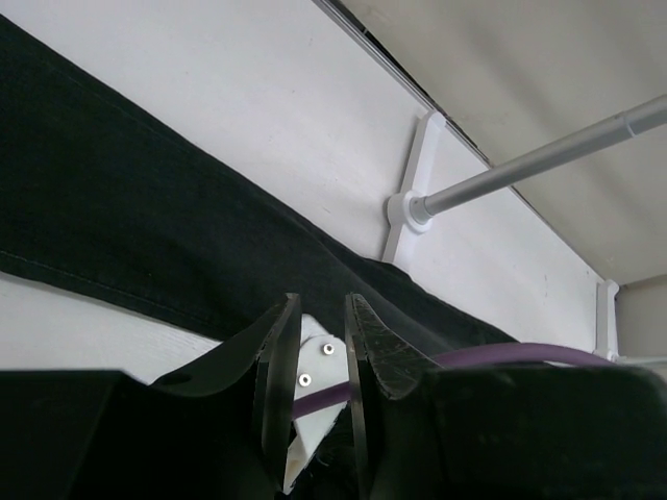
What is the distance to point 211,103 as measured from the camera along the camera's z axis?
1.317ft

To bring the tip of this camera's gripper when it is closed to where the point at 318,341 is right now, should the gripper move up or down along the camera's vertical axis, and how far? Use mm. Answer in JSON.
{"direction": "down", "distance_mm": 24}

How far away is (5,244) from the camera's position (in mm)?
268

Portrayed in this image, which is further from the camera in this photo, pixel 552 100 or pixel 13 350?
pixel 552 100

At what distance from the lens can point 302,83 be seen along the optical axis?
0.485 meters

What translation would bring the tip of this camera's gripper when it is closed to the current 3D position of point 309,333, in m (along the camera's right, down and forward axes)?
(-0.007, 0.021, 0.044)

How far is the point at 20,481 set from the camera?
0.029 m

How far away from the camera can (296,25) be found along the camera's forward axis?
50.6cm

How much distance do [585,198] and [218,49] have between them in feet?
2.198

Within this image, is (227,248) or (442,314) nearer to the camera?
(227,248)

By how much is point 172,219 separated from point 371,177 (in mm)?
260

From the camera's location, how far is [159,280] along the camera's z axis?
31.8 cm

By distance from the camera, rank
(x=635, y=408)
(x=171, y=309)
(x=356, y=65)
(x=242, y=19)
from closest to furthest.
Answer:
(x=635, y=408) < (x=171, y=309) < (x=242, y=19) < (x=356, y=65)

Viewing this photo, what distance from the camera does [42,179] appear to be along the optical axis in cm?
29.0

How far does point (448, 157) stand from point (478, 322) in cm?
25.6

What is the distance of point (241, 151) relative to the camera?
1.335 ft

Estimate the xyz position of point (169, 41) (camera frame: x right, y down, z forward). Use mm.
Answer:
(-162, -209, 392)

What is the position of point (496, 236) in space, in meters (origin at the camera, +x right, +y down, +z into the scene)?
(0.256, -0.031, 0.650)

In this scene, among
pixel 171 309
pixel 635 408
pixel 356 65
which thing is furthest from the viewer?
pixel 356 65

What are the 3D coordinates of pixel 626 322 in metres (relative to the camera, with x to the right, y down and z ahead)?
(0.630, 0.144, 0.875)

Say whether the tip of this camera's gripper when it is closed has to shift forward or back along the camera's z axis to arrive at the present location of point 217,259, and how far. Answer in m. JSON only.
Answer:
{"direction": "forward", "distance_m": 0.197}

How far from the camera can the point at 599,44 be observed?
52.9 centimetres

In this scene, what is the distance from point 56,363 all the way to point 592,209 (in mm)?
839

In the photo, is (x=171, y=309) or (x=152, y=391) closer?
(x=152, y=391)

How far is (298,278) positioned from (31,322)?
205 mm

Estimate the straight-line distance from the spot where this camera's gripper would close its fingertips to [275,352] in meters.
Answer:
0.053

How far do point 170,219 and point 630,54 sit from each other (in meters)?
0.604
